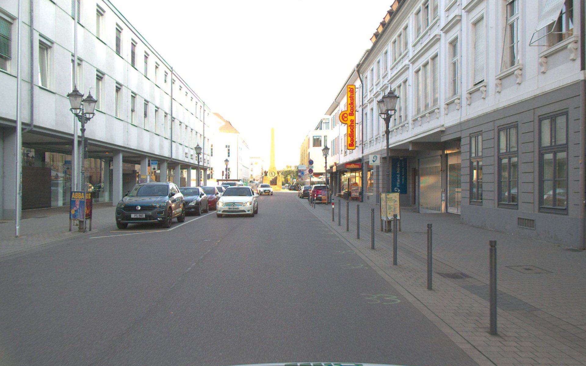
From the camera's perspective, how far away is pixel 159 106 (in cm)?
4065

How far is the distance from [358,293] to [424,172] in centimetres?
2661

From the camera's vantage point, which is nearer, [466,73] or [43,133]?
[466,73]

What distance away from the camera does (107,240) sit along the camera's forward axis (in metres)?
13.4

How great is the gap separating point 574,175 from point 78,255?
11727 millimetres

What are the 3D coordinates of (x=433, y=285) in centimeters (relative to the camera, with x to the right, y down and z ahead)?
(203, 150, 737)

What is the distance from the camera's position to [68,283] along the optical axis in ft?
24.8

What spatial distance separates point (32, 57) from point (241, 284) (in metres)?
17.0

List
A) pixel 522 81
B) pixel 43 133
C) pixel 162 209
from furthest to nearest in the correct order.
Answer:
pixel 43 133 > pixel 162 209 > pixel 522 81

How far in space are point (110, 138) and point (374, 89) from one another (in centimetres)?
1953

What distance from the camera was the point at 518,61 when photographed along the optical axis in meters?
14.8

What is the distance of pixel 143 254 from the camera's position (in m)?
10.7

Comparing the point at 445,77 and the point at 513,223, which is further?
the point at 445,77

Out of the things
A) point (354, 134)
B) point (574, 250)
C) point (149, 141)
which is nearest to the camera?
point (574, 250)

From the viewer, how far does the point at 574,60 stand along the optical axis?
11985 mm

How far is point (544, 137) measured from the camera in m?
13.6

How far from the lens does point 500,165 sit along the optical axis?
52.9 ft

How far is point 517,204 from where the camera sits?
49.2ft

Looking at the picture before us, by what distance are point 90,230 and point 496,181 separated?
44.5 ft

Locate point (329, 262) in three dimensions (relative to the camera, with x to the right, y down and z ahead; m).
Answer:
(0.64, 1.57, 9.81)

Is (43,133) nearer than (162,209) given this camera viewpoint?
No

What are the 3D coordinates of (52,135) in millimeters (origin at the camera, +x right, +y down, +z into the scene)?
(-11168, -1928, 22445)

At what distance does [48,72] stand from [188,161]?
1259 inches
